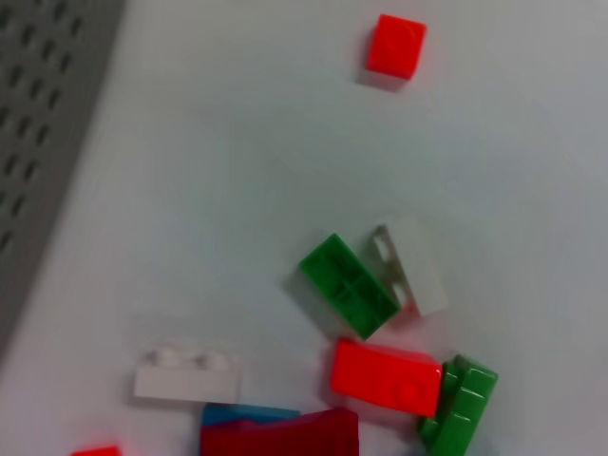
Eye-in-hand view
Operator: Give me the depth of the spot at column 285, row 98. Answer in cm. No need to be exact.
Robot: 19cm
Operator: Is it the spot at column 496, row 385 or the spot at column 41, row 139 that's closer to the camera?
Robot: the spot at column 41, row 139
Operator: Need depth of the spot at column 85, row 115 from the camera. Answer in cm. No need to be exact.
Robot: 18cm
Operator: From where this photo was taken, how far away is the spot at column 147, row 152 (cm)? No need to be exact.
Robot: 20cm
